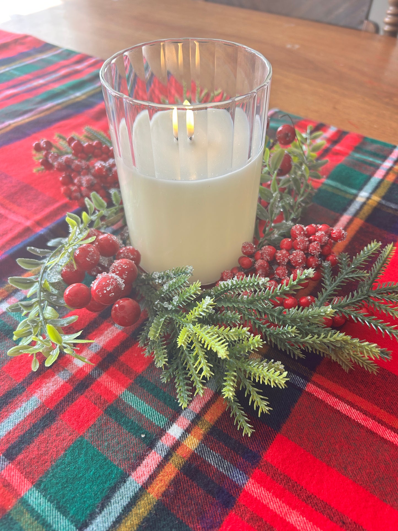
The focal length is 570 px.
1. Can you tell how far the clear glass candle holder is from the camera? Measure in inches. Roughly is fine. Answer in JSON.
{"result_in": 14}
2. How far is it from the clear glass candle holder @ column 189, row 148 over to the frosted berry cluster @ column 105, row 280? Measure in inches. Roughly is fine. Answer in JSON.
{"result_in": 4}
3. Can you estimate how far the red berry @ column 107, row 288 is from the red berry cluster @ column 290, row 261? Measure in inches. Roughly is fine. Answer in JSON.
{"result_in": 5}
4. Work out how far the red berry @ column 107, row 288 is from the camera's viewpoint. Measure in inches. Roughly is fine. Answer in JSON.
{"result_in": 13}
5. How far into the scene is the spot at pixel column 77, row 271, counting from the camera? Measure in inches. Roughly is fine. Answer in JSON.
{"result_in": 14}
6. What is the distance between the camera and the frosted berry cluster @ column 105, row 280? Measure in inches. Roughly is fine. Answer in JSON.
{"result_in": 13}
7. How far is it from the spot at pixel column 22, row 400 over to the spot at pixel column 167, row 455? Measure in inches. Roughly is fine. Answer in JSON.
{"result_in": 4}
